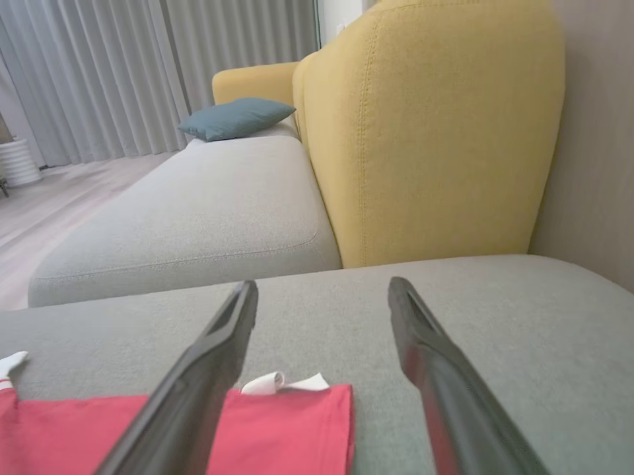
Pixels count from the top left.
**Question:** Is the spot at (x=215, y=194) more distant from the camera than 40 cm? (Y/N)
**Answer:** Y.

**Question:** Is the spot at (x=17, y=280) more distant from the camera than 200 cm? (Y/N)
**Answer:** N.

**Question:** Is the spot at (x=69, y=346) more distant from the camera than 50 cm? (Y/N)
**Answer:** N.

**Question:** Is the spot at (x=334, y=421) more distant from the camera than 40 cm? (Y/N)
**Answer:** N.

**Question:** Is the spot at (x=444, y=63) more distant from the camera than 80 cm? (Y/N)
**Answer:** N.

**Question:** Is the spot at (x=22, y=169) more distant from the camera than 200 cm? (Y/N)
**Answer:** Y.

